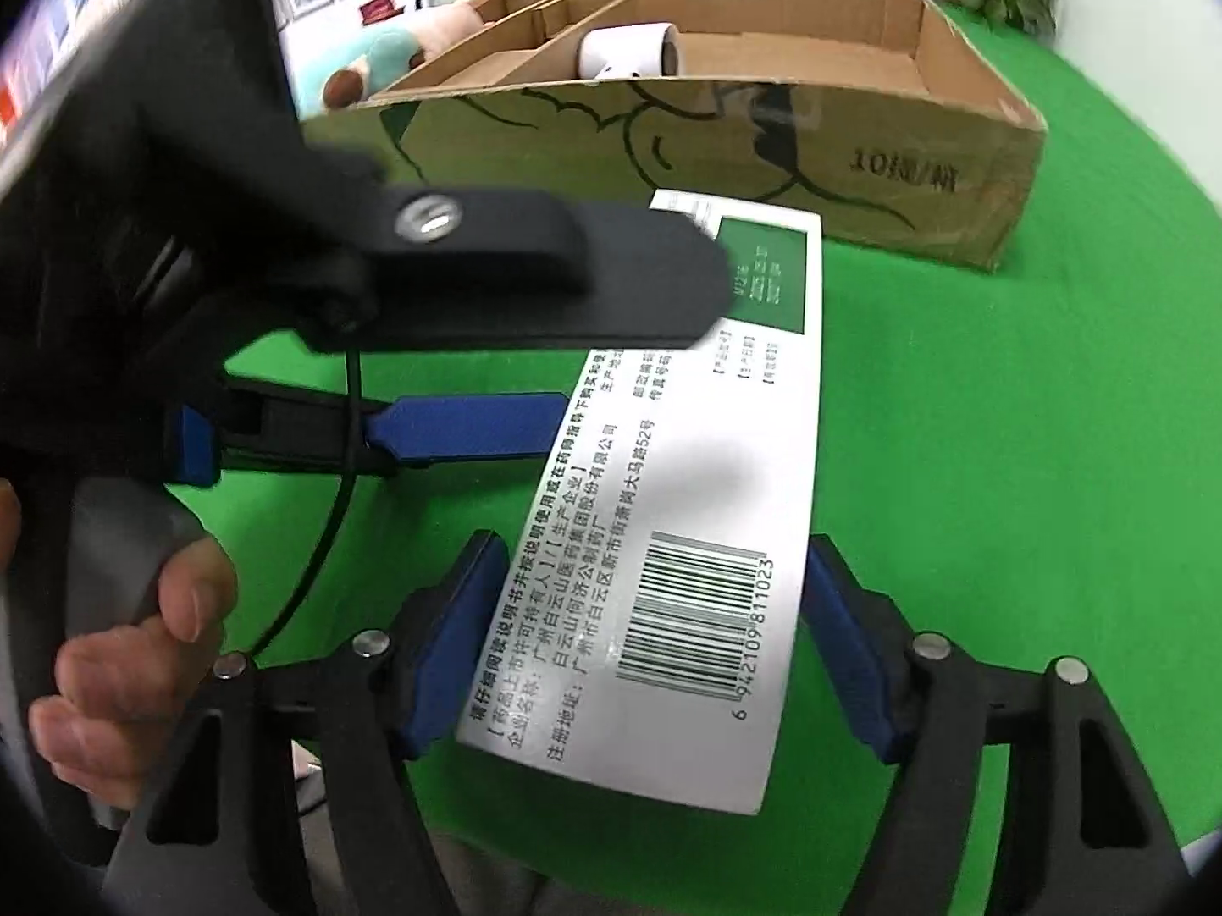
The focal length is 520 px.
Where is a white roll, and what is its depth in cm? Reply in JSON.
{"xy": [631, 48], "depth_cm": 25.4}
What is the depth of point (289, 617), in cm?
12.9
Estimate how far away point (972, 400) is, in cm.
15.4
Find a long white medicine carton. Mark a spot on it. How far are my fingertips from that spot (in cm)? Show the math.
Where the fingertips would meet: at (651, 537), depth ≈ 12.9 cm
Long white medicine carton: at (687, 493), depth ≈ 10.7 cm
Forward = object depth − fingertip depth = 10.7 − 12.9 = -2.2 cm
Right of the fingertips ≈ 0.7 cm
Down from the fingertips ≈ -1.6 cm
Total distance = √(forward² + right² + down²) = √((-2.2)² + 0.7² + (-1.6)²) = 2.8 cm
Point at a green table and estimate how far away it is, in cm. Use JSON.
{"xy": [1068, 410], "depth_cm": 14.6}
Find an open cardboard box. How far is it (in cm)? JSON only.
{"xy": [901, 187], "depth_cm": 17.4}
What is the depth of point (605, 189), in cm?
21.8
